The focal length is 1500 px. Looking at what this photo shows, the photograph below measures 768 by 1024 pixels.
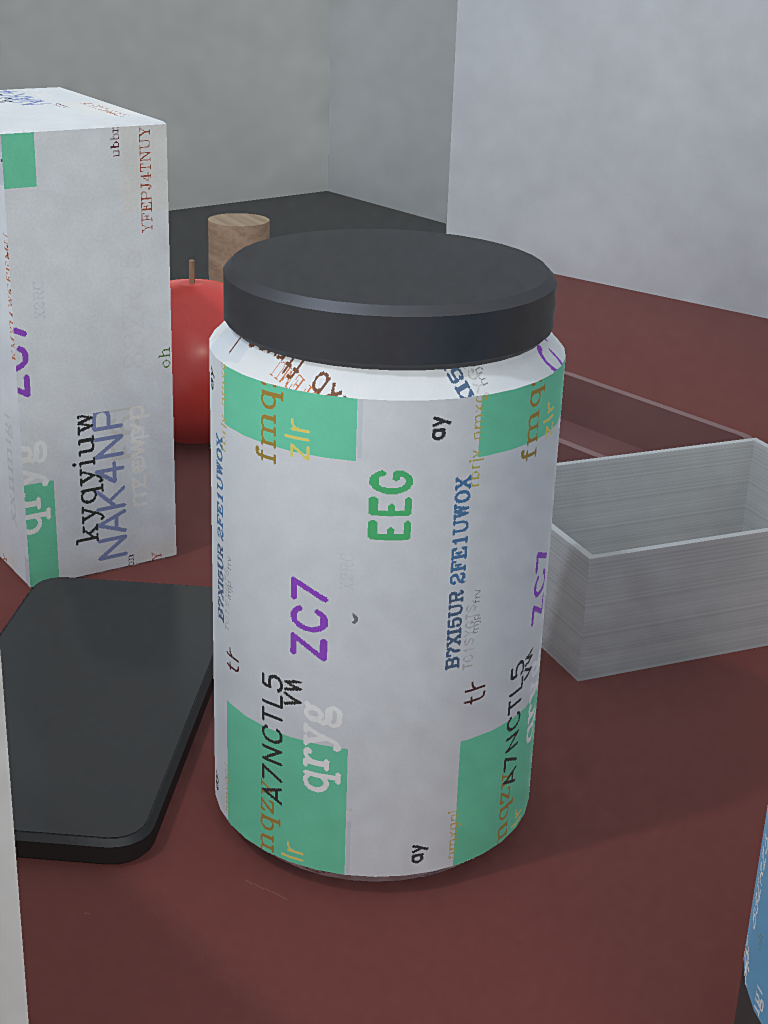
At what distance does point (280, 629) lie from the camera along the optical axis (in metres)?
0.360

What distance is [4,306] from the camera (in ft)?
1.648

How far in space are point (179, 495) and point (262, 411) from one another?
28.6 cm

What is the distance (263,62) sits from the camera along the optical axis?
421.2 cm

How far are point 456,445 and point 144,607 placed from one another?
0.203m

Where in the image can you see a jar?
(380, 544)

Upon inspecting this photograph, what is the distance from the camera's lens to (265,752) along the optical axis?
0.376 m

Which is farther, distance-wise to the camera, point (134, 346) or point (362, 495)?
point (134, 346)

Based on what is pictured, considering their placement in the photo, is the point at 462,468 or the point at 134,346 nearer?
the point at 462,468

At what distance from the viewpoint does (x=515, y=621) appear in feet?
1.210

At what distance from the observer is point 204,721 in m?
0.457

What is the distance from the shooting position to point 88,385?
521mm

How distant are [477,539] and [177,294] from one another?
1.097 ft

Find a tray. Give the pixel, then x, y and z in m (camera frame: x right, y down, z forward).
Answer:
[661,581], at (0.090, 0.023, 0.486)

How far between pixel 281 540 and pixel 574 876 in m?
0.123

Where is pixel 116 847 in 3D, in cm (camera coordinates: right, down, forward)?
(-6.9, 8.7, 38.7)

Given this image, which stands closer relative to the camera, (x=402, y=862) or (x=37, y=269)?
(x=402, y=862)

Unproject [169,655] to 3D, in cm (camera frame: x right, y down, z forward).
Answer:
(-6.9, 4.6, 47.8)

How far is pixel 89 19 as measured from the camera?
3833 mm
